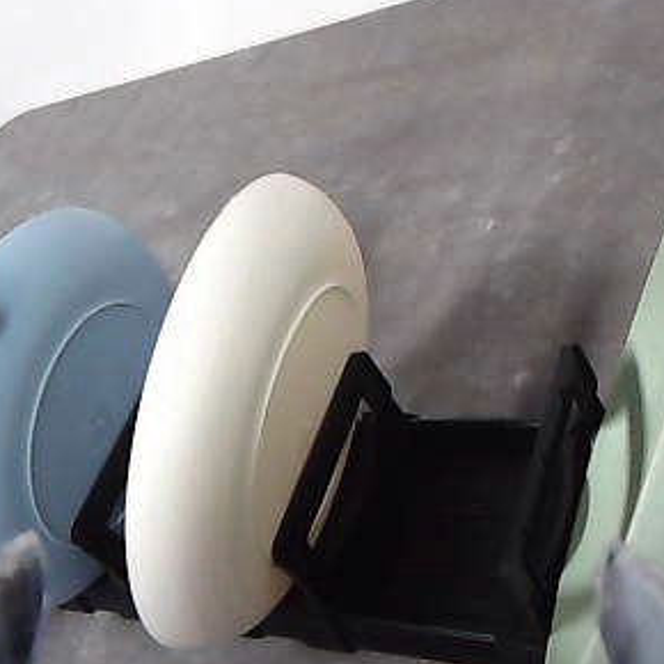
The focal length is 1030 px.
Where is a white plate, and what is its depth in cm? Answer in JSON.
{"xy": [269, 312], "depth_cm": 36.4}
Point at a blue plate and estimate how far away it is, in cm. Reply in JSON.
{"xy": [24, 408], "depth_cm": 46.5}
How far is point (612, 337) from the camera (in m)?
0.496
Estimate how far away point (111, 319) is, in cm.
50.9
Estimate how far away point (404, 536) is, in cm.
47.8
